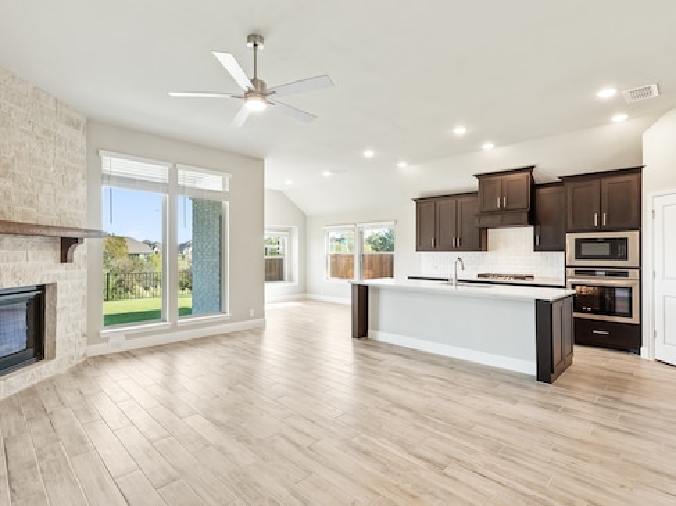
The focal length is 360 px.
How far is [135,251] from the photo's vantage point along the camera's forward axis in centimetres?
495

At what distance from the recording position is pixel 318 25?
269cm

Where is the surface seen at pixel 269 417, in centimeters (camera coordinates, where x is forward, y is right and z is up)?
(299, -58, -137)

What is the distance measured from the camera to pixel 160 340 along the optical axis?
16.9 ft

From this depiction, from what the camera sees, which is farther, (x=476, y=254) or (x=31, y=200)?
(x=476, y=254)

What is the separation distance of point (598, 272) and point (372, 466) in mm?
4892

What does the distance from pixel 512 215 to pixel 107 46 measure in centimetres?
613

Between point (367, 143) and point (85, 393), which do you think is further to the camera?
point (367, 143)

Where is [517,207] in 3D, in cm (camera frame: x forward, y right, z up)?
(634, 298, 78)

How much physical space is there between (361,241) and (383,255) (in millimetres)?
789

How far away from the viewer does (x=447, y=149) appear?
20.3 ft

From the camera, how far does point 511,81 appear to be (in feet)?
12.2

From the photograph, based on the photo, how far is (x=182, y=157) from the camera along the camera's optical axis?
5401 millimetres

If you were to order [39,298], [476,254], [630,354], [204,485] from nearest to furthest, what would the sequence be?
[204,485]
[39,298]
[630,354]
[476,254]

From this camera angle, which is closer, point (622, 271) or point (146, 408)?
point (146, 408)

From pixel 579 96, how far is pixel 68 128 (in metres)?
5.83

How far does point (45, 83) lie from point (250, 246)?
11.8 ft

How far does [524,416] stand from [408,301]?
229cm

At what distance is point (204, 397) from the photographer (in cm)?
336

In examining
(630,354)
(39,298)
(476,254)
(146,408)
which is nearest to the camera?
(146,408)

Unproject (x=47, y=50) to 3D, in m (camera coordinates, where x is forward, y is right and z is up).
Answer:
(2.89, -2.50, 1.74)

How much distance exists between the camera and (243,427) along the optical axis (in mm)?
2811

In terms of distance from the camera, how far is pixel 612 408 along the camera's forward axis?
3.42 meters
